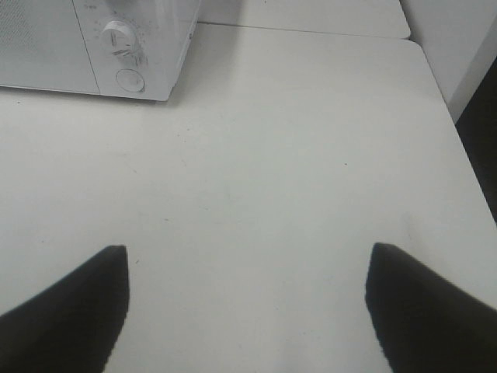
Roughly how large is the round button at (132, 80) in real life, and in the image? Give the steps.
Physical size ≈ 3.7 cm
Opposite edges: (116, 75), (144, 85)
Size in the image = √((144 − 116)² + (85 − 75)²) = 30 px
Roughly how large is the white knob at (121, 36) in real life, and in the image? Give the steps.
Physical size ≈ 3.8 cm
Opposite edges: (104, 45), (133, 31)
Size in the image = √((133 − 104)² + (45 − 31)²) = 32 px
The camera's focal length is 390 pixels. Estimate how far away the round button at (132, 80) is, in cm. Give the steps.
Depth = focal length × physical size ÷ size in the image = 390 × 3.7 ÷ 30 = 48.1 cm
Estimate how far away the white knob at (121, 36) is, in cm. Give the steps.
Depth = focal length × physical size ÷ size in the image = 390 × 3.8 ÷ 32 = 46.3 cm
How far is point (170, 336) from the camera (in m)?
0.34
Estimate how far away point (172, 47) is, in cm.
51.8
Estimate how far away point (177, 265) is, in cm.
38.6
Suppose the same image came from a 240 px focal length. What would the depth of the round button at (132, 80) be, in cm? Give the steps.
Depth = focal length × physical size ÷ size in the image = 240 × 3.7 ÷ 30 = 29.6 cm
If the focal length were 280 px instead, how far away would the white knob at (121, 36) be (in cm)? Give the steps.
Depth = focal length × physical size ÷ size in the image = 280 × 3.8 ÷ 32 = 33.2 cm
